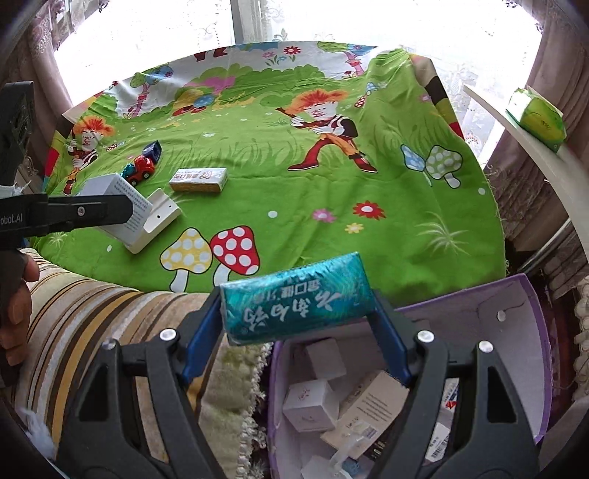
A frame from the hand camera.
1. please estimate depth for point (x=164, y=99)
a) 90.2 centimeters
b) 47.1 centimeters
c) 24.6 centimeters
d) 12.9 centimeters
b)
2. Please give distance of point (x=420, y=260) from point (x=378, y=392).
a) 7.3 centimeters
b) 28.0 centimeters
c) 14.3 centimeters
c)
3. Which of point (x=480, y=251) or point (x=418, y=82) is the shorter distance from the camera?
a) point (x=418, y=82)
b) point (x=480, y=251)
b)
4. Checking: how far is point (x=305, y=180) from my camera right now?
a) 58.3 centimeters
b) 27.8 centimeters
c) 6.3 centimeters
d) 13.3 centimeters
b)
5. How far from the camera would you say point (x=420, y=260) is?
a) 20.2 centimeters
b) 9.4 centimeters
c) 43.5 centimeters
a)
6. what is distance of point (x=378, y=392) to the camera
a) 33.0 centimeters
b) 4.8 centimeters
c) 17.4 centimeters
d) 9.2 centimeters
c)
